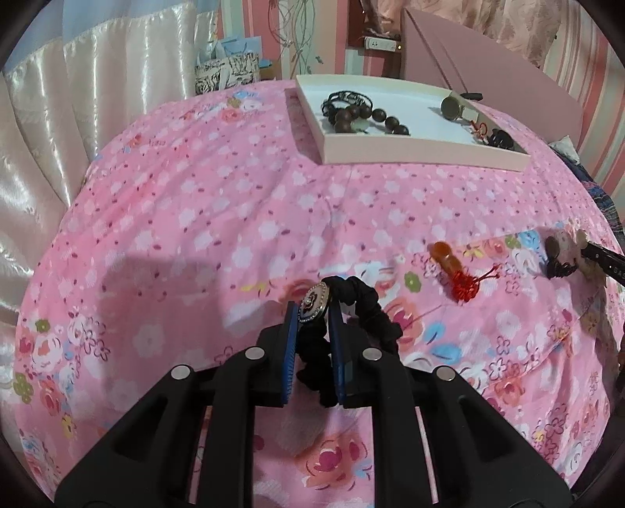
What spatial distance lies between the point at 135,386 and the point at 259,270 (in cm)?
11.7

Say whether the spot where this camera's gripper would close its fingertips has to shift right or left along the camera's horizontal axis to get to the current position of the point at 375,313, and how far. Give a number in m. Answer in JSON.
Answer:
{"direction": "right", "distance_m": 0.033}

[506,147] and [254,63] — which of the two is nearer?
[506,147]

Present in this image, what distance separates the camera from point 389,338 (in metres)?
0.11

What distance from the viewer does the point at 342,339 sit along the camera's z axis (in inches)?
3.29

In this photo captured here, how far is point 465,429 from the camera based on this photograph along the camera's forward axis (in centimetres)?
3.9

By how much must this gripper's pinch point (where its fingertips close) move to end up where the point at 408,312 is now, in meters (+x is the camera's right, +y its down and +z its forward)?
(0.061, 0.005, 0.010)

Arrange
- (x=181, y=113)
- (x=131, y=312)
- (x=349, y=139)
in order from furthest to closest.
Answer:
(x=181, y=113) > (x=349, y=139) > (x=131, y=312)

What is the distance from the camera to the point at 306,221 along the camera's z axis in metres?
0.18

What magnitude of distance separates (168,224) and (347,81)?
0.38 m

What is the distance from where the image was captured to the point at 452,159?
237mm

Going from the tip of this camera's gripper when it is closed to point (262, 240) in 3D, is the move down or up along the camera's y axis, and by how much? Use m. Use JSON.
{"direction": "up", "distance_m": 0.041}

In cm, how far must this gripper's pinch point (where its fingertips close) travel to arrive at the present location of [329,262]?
4.3

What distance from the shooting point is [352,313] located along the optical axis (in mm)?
126

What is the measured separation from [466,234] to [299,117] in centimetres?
25.1

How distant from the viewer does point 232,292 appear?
0.15m

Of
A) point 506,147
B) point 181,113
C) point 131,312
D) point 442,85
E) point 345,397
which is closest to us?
point 345,397

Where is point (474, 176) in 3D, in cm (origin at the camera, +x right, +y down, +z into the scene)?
(19.7, -8.8, 23.5)

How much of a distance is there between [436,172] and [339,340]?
0.23 m

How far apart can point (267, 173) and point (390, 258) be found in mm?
136

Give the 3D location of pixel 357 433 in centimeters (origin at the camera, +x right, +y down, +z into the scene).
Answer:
(2.4, 9.7, 9.8)

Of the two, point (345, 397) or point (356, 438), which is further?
point (356, 438)

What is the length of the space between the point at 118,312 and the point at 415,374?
178mm

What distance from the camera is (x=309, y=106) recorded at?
9.54 inches

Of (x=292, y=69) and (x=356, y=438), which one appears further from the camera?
(x=292, y=69)

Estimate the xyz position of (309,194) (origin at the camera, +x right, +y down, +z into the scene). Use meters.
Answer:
(-0.002, -0.047, 0.202)

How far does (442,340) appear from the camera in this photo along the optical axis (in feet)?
0.42
